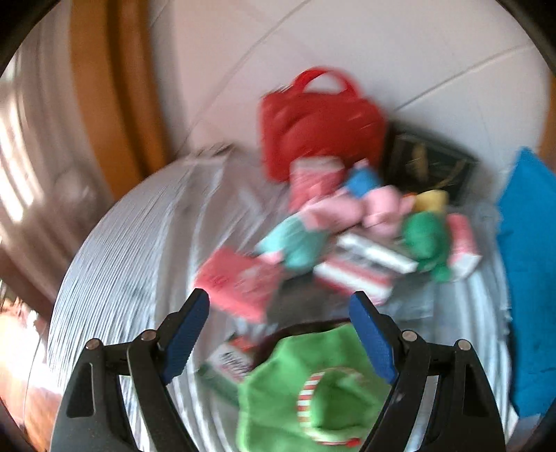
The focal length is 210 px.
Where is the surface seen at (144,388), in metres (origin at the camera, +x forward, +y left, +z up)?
(0.043, 0.041, -0.047)

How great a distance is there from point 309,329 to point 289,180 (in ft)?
1.139

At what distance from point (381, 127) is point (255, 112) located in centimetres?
39.5

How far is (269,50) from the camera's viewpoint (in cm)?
44.2

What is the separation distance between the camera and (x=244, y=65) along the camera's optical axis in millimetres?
486

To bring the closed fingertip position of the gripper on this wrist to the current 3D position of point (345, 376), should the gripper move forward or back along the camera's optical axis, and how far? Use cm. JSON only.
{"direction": "forward", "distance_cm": 5.1}

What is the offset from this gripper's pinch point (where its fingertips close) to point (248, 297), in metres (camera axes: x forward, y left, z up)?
(0.133, 0.036, -0.046)

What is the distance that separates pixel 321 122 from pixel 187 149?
1.889 feet

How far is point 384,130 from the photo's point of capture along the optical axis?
393 mm

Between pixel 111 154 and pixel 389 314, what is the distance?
101.0 cm

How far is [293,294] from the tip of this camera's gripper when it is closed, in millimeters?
205

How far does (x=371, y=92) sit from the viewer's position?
46.6 cm

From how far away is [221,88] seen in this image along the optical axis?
21.65 inches

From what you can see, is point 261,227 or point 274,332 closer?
point 274,332

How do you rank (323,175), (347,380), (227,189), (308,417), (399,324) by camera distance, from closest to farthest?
1. (308,417)
2. (347,380)
3. (399,324)
4. (323,175)
5. (227,189)

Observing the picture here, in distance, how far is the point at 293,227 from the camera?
12.45 inches

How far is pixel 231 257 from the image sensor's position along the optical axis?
30.9 cm

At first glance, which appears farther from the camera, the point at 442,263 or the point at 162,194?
the point at 162,194

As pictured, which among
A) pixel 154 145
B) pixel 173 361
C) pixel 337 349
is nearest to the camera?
pixel 173 361

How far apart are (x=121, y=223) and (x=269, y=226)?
40.2cm

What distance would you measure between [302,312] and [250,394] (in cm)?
15.2

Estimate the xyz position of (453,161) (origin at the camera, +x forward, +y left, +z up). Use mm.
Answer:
(392, -462, 191)

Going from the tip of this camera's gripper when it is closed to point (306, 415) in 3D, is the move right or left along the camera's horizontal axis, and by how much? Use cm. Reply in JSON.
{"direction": "right", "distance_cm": 2.9}

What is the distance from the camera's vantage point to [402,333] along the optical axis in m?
0.071

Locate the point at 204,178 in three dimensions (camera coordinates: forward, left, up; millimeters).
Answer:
(566, 204, 159)

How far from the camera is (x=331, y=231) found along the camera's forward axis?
12.82 inches

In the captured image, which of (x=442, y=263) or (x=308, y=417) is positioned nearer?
(x=308, y=417)
